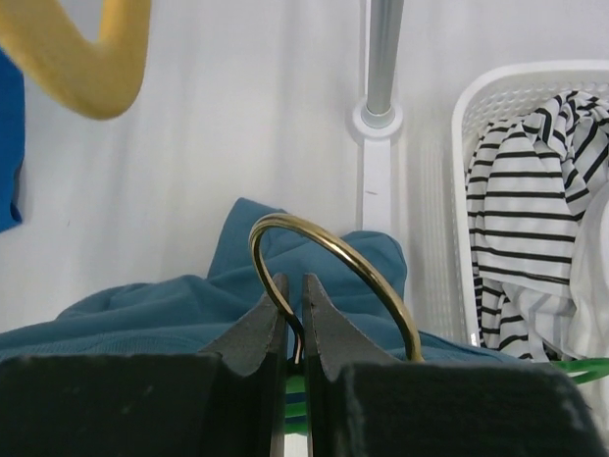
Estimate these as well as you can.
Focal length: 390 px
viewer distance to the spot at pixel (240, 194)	428 mm
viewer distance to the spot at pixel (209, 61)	481 mm
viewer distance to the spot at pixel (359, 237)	369 mm
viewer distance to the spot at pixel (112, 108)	66 mm
